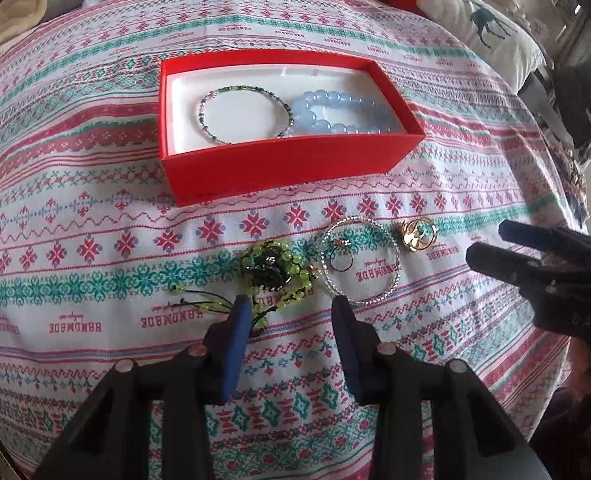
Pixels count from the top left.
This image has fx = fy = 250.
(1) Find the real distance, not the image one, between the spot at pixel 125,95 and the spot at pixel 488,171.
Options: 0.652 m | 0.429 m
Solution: 0.429 m
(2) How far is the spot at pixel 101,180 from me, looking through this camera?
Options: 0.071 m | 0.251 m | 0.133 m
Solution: 0.133 m
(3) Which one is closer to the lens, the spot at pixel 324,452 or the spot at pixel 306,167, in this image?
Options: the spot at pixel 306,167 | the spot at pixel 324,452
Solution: the spot at pixel 324,452
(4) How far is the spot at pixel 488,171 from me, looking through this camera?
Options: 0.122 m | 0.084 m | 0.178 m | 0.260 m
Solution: 0.260 m
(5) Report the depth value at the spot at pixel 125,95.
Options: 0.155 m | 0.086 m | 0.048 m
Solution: 0.155 m
